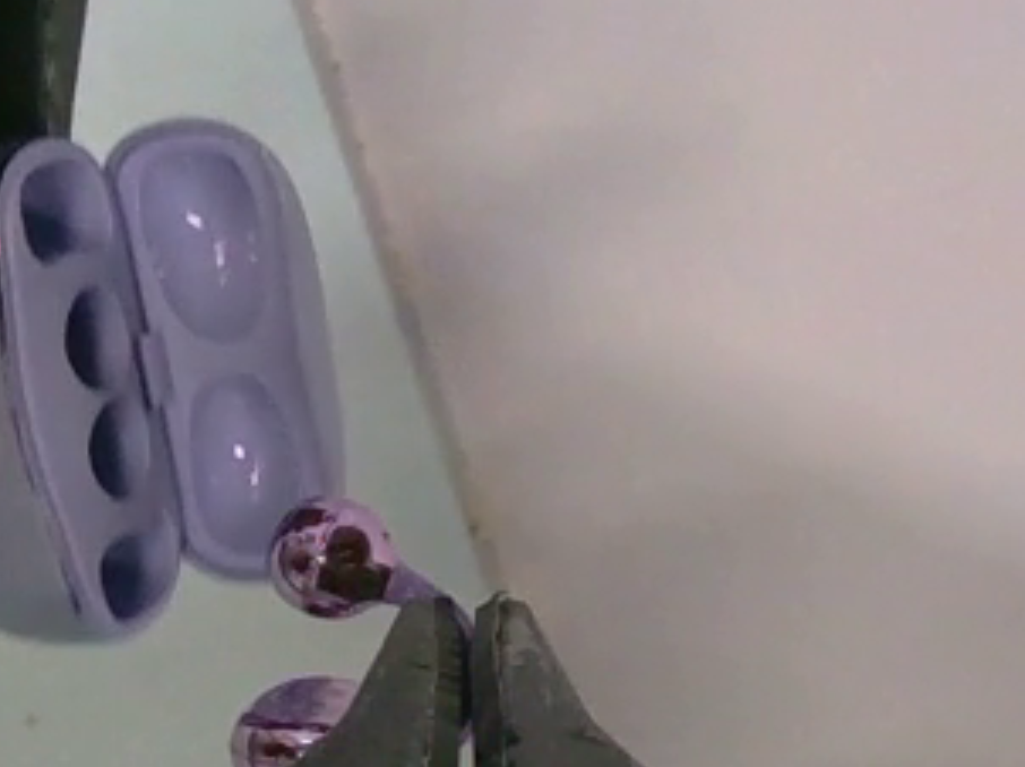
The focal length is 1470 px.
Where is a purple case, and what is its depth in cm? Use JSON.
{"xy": [127, 276], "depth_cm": 18.6}
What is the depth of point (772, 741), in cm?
64.0
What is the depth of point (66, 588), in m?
0.179
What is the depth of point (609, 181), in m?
0.652
